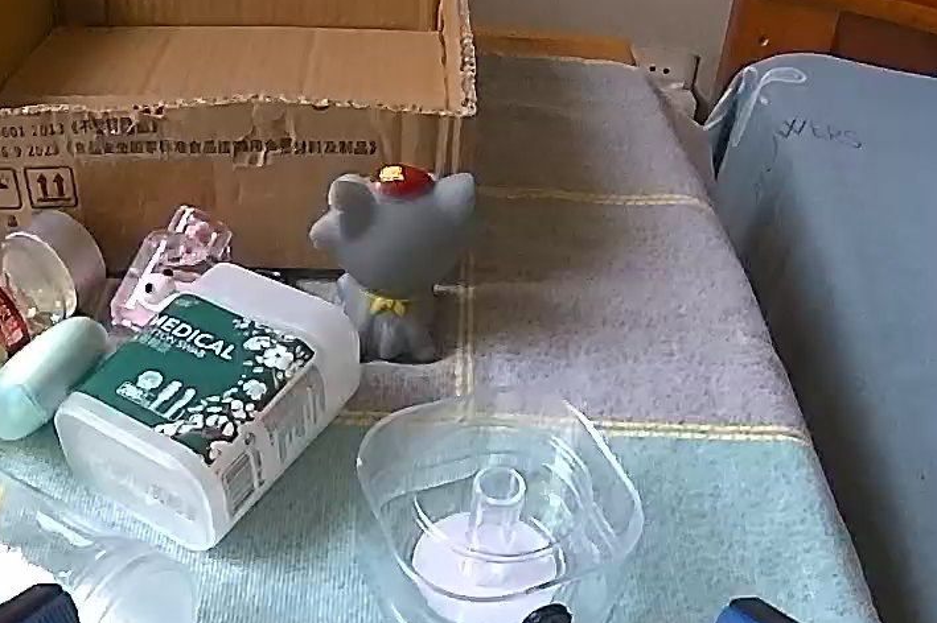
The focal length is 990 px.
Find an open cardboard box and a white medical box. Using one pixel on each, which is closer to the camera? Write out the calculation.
Open cardboard box: pixel (171, 127), depth ≈ 35.0 cm
White medical box: pixel (217, 411), depth ≈ 28.6 cm
Compare the depths: 28.6 < 35.0
Closer to the camera: white medical box
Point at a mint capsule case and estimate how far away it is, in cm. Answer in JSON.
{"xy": [45, 397], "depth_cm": 29.2}
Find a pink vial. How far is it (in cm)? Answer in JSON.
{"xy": [171, 265], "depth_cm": 34.9}
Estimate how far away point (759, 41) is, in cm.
87.1
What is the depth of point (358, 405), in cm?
34.9
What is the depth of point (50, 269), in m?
0.354
